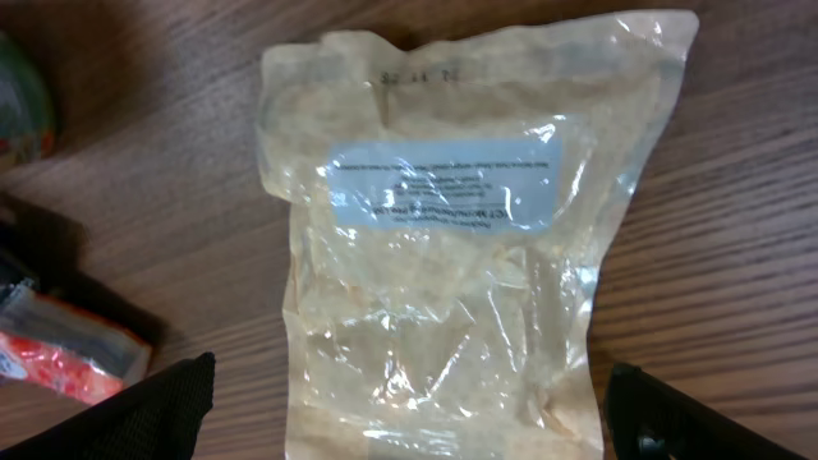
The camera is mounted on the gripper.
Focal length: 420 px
Operator: Is the right half of the image free of the green-lidded jar at (27, 109)?
Robot: Yes
Operator: If things can only be pushed rightward in the camera's view, which of the packet at (381, 138) or the green-lidded jar at (27, 109) should be pushed to widen the gap between them?
Robot: The packet
